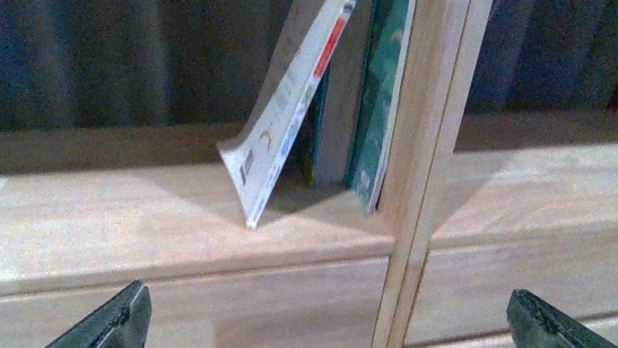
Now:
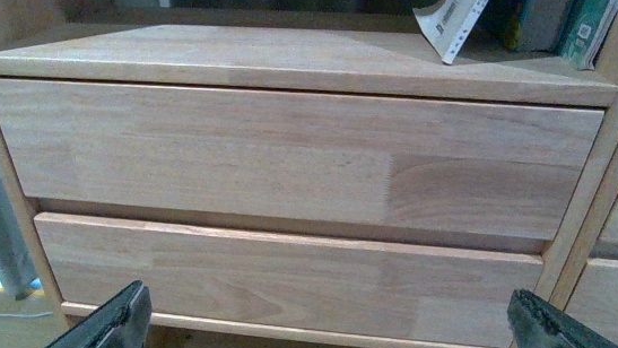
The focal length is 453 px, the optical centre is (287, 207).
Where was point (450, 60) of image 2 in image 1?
[254, 223]
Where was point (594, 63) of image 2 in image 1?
[377, 208]
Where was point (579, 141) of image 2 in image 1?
[373, 282]
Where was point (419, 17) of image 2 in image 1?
[224, 152]
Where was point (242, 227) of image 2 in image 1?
out of view
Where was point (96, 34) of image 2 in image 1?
out of view
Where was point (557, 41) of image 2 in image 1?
[346, 175]
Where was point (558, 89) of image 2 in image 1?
[349, 249]
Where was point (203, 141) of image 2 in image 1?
[4, 347]
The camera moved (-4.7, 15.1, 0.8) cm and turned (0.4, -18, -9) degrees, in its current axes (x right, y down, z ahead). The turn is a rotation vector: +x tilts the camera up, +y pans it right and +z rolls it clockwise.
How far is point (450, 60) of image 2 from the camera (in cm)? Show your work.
In image 1: (254, 223)
Lens distortion: small
Corrected for the turn = (254, 223) rotated by (-0.4, 18, 9) degrees = (395, 233)
Disparity in y = 233 - 60 = 173 px
Pixels from centre = 233 - 207 = 26 px
Depth = (focal length · move down - pixels from centre · move ahead) / disparity = (453 · 15.1 - 26 · 0.8) / 173 = (6840.3 - 20.8) / 173 = 6819.5 / 173 = 39.4 cm
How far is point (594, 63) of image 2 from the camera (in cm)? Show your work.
In image 1: (377, 208)
Lens distortion: small
Corrected for the turn = (377, 208) rotated by (-0.4, 18, 9) degrees = (538, 239)
Disparity in y = 239 - 63 = 176 px
Pixels from centre = 239 - 207 = 32 px
Depth = (focal length · move down - pixels from centre · move ahead) / disparity = (453 · 15.1 - 32 · 0.8) / 176 = (6840.3 - 25.6) / 176 = 6814.7 / 176 = 38.7 cm
